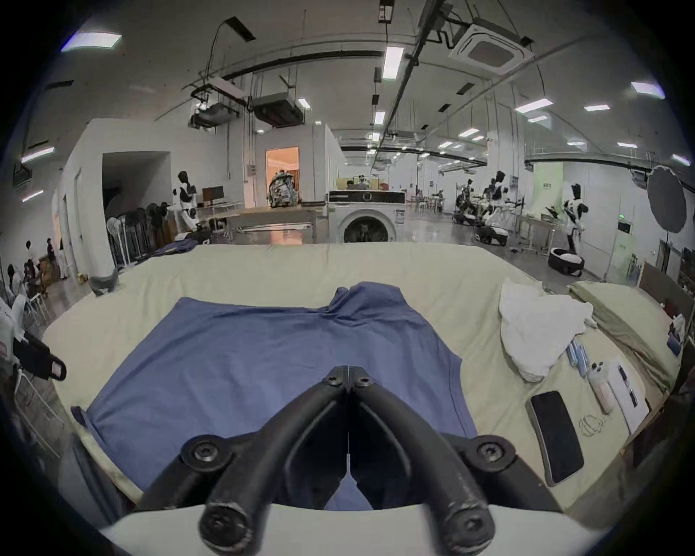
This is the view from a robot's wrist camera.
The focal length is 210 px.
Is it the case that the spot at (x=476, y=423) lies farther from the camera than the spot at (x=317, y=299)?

no

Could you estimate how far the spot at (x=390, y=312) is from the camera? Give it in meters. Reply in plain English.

In camera coordinates, the spot at (x=390, y=312) has a depth of 0.452 meters.

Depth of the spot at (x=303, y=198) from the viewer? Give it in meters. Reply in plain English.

Along the camera's viewing axis, the spot at (x=303, y=198) is 6.127 meters out.

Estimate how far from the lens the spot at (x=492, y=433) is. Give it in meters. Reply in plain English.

Along the camera's viewing axis, the spot at (x=492, y=433) is 0.177 meters out.

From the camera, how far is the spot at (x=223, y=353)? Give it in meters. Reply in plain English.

The picture puts the spot at (x=223, y=353) at a depth of 0.336 meters.

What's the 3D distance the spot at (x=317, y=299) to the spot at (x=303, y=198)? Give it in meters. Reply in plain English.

The direct distance between the spot at (x=317, y=299) and the spot at (x=303, y=198) works out to 6.312 meters.

